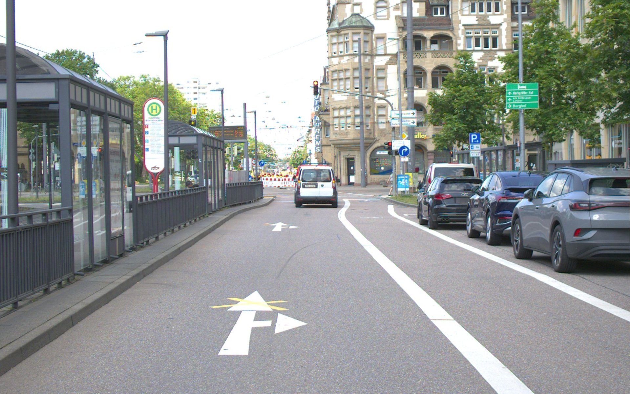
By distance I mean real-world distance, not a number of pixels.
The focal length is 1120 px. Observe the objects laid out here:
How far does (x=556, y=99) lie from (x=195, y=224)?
16.4 meters

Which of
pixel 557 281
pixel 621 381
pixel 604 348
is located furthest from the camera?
pixel 557 281

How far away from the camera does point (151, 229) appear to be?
20177mm

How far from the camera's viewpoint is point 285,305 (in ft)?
42.4

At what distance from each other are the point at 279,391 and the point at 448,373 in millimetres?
1494

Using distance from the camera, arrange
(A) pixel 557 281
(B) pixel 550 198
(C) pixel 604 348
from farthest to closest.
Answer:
(B) pixel 550 198 → (A) pixel 557 281 → (C) pixel 604 348

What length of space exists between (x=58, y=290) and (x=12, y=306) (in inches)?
75.5

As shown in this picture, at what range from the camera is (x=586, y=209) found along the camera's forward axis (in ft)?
54.2

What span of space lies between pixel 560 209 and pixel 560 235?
16.6 inches

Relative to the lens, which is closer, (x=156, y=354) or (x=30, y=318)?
(x=156, y=354)

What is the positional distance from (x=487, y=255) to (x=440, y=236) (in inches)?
235

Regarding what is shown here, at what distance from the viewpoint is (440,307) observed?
1271cm

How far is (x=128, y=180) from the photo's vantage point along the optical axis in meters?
17.9

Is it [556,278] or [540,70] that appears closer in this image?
[556,278]

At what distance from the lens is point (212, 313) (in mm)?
12179

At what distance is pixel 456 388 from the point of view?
26.0ft

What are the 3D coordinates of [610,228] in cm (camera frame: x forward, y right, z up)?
(1625, 430, -51)

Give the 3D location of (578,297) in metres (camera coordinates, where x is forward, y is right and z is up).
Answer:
(13.74, 3.25, -1.27)

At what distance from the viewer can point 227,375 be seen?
8.41 metres

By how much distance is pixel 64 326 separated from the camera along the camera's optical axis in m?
10.3

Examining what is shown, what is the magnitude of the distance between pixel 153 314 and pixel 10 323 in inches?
77.2

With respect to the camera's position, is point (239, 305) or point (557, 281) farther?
point (557, 281)

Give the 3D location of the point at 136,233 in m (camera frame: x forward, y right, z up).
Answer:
(18.35, -2.89, -0.66)
